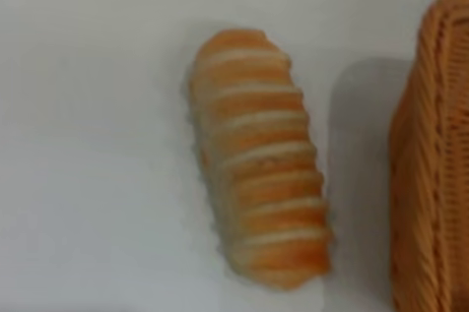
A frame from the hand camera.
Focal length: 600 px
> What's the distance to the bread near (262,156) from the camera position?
31.5cm.
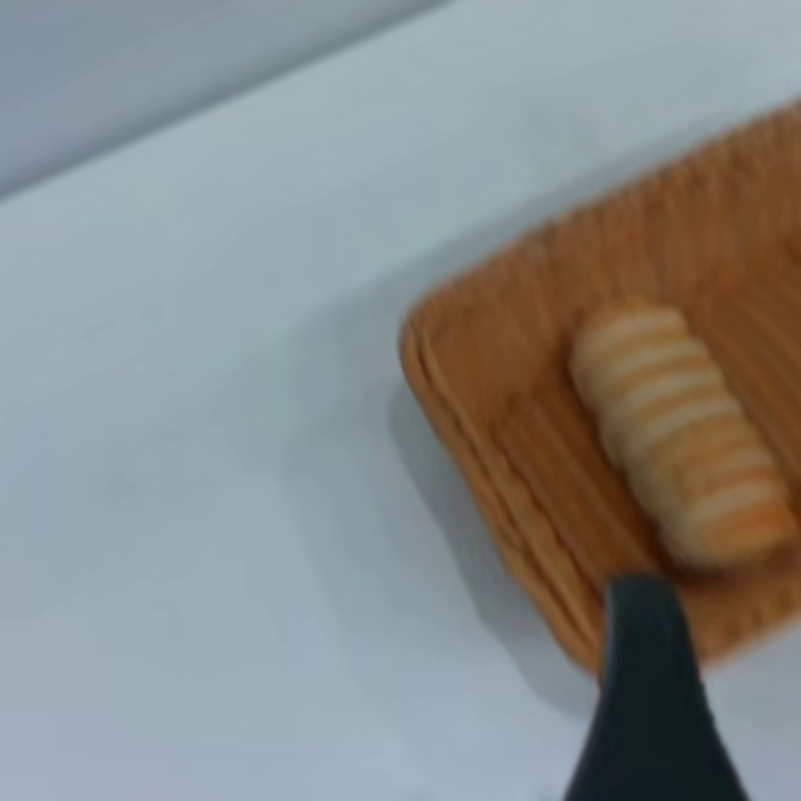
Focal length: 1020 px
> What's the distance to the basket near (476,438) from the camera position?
42.0cm.
